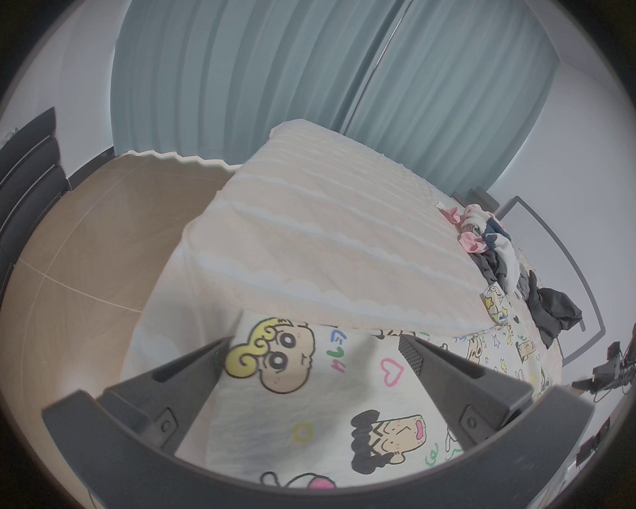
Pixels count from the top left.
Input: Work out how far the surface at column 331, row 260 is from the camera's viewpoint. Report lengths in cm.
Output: 16.5
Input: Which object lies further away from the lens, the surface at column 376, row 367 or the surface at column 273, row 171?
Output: surface at column 273, row 171
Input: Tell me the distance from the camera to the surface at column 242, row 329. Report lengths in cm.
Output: 8.7
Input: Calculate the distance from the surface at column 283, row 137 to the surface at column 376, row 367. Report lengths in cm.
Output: 53.4
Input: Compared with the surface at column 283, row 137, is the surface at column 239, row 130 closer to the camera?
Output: No
